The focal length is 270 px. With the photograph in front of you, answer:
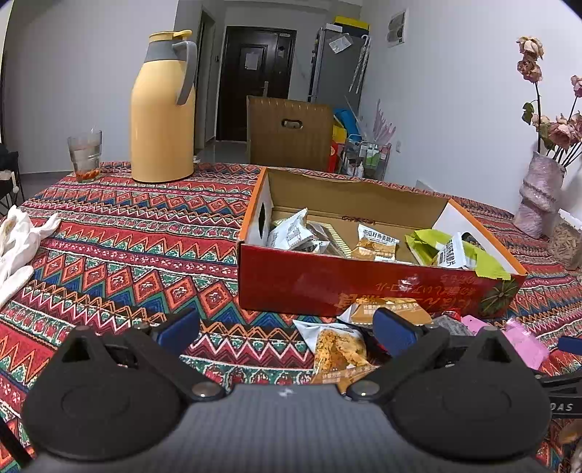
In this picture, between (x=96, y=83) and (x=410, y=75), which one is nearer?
(x=410, y=75)

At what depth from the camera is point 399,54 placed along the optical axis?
1662 mm

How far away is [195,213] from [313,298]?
250 mm

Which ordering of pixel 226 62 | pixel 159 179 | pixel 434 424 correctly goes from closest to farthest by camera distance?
pixel 434 424, pixel 159 179, pixel 226 62

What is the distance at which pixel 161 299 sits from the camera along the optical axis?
0.771 feet

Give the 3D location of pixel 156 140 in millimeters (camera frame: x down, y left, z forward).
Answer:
(-192, 247, 445)

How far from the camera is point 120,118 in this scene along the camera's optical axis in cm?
220.5

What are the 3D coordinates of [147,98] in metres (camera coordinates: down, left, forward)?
(-0.265, 0.257, 0.401)

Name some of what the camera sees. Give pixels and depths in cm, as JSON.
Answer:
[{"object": "orange snack packet", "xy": [340, 351], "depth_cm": 17.9}]

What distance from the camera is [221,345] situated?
0.204 metres

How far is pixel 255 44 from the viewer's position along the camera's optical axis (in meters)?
3.639

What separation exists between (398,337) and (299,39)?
4900 millimetres

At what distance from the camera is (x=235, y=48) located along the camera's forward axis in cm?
365.4

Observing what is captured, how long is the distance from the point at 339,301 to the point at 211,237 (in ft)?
0.622

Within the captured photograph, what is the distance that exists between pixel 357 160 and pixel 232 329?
1.964m

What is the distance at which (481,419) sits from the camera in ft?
0.124

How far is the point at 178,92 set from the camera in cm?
41.2

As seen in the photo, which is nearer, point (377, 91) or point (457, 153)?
point (457, 153)
